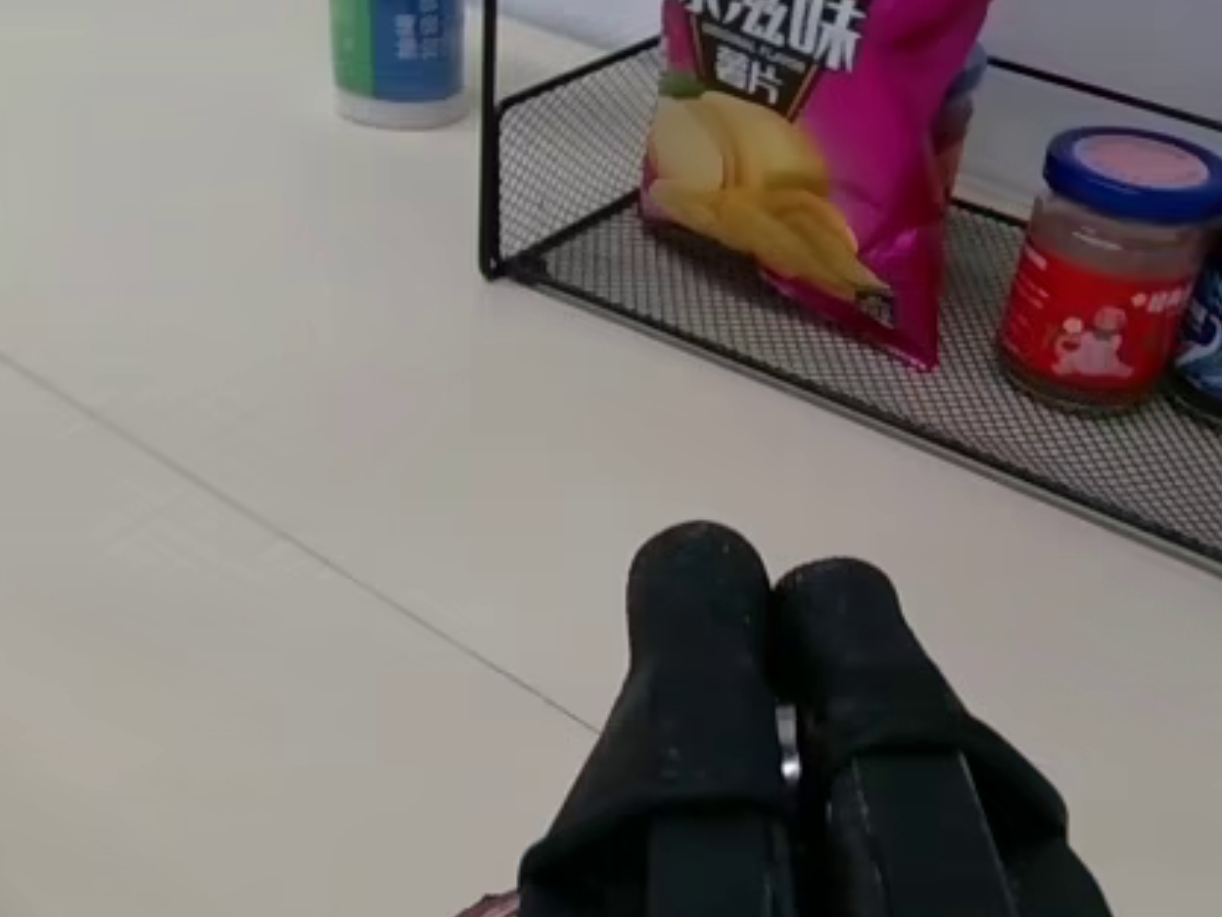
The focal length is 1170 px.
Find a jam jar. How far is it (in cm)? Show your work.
Location: (1132, 207)
Opposite edges: (1076, 403), (1149, 134)
Size in the image = √((1149 - 1076)² + (403 - 134)²) = 279 px
Physical size ≈ 8.9 cm
Distance = focal length · physical size / size in the image = 1170 · 8.9 / 279 = 37.3 cm
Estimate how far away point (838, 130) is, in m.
0.354
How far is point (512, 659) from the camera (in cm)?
28.5
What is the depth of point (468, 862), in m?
0.241
